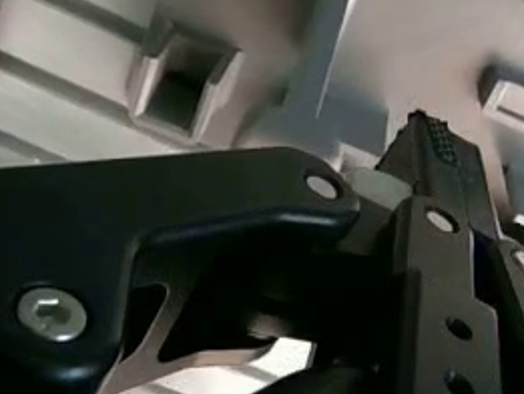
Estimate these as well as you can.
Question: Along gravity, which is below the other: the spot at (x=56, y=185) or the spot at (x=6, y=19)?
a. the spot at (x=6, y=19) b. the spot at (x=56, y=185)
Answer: a. the spot at (x=6, y=19)

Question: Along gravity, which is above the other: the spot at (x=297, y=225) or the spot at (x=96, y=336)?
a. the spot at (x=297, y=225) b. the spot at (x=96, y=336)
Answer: b. the spot at (x=96, y=336)

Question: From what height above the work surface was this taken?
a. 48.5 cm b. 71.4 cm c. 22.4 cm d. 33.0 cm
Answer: d. 33.0 cm

